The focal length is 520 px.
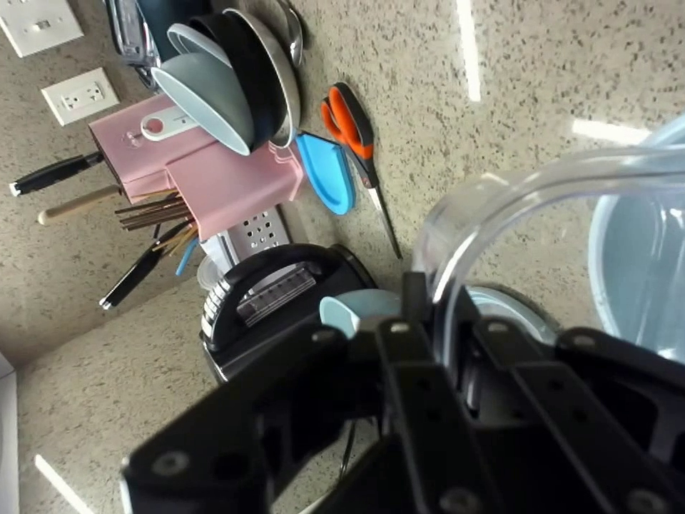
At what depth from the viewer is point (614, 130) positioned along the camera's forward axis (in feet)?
0.974

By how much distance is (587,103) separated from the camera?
30.2 cm

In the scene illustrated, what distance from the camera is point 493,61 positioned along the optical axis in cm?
34.7

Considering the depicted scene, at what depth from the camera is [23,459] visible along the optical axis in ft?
2.722

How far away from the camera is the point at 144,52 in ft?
2.339

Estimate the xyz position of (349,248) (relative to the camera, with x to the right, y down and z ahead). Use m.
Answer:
(0.010, -0.012, 0.734)

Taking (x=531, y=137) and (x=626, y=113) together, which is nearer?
(x=626, y=113)

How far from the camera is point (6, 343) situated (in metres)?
1.022

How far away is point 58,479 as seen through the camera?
0.776 metres

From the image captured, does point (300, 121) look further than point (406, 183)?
Yes

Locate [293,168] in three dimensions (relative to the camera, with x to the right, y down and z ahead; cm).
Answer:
(-6.9, -12.5, 73.9)

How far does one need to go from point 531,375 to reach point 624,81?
9.30 inches

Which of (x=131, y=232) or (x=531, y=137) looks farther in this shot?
(x=131, y=232)

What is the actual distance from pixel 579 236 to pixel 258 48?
39.5cm

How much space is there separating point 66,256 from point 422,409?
1084 mm

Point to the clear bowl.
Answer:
[504, 207]

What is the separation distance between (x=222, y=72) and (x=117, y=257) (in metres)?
0.629

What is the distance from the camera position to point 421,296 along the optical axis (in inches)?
5.91
